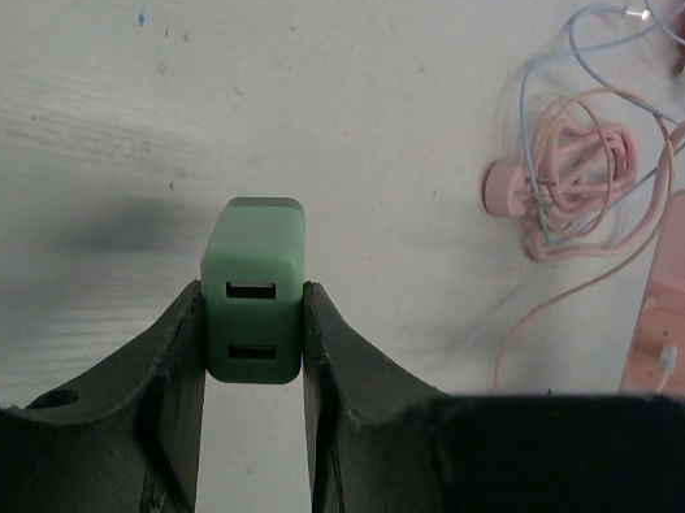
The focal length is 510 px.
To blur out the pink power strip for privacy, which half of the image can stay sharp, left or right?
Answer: left
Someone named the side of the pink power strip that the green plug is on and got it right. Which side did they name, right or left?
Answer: left
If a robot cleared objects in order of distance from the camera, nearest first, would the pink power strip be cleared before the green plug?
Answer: no
